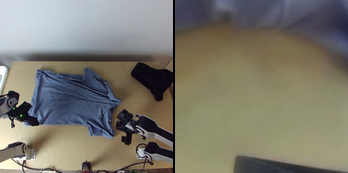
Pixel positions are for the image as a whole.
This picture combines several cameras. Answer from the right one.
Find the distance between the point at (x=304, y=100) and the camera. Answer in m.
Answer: 0.182 m.
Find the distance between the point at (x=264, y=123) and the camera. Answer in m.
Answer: 0.167 m.
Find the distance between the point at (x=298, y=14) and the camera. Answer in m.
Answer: 0.151 m.
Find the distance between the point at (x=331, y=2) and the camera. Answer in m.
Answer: 0.155 m.
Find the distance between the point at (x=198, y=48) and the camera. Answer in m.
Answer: 0.143 m.
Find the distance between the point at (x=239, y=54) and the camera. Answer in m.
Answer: 0.156 m.
